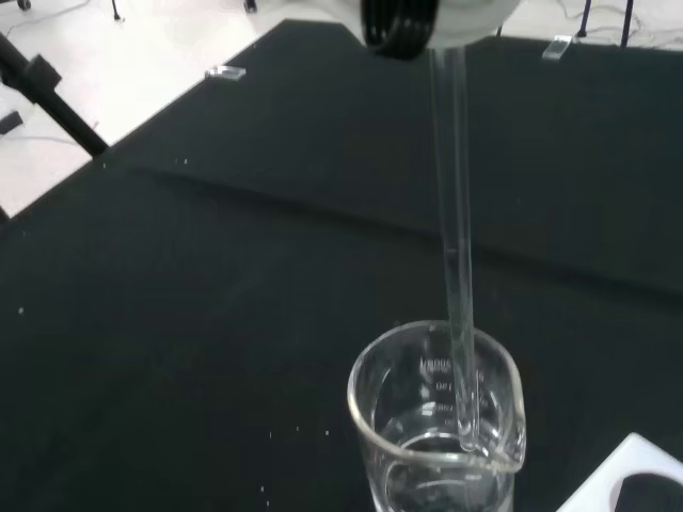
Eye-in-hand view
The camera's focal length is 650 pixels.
Checking: how far is the surface at (126, 270) from my camera right now?
Answer: about 489 millimetres
Along the viewing direction, how far away is the surface at (248, 49)?
Answer: about 769 millimetres
Which of the two, the surface at (421, 251) or the surface at (647, 364), is further from the camera?
Answer: the surface at (421, 251)
Please tell me the depth of the surface at (81, 275) as seen from the camera.
Answer: about 491 millimetres
